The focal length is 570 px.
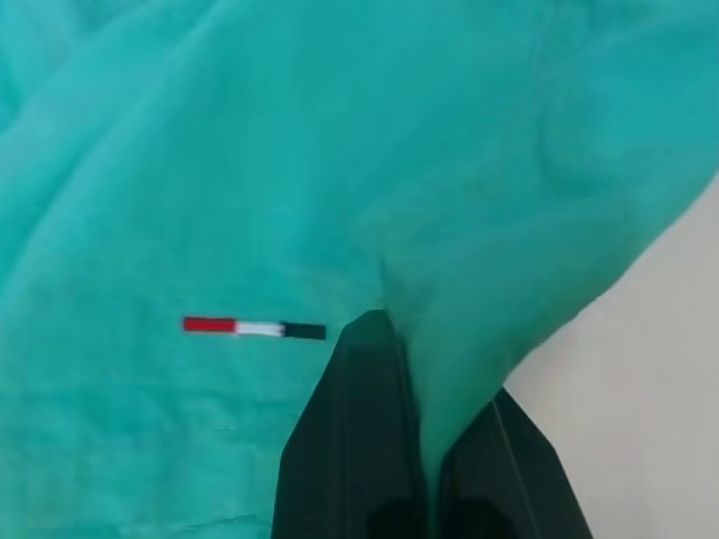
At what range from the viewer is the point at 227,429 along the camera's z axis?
133mm

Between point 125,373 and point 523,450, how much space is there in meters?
0.11

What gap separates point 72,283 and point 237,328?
0.147 ft

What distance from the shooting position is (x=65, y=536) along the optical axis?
0.465ft

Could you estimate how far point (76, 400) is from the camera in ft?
0.46

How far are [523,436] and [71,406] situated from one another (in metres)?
0.12

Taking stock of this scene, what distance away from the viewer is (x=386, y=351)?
0.07 metres

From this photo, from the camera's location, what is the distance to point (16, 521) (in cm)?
14.3

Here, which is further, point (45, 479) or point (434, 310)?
point (45, 479)

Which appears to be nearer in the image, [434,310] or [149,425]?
[434,310]

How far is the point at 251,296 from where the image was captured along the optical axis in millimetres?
131

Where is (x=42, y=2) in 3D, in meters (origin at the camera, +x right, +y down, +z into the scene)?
(-0.100, -0.085, 0.175)

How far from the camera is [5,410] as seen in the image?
0.465 ft

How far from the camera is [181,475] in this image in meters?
0.14

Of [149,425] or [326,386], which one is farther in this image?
[149,425]

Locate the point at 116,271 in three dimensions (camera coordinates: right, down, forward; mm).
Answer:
(-60, 1, 137)

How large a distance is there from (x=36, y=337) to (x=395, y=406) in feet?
0.38

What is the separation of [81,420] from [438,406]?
11.2 centimetres

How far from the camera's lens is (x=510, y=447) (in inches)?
2.45

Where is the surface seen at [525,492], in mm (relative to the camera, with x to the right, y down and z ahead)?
(18, 24, 59)

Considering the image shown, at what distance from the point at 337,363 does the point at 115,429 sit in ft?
0.31
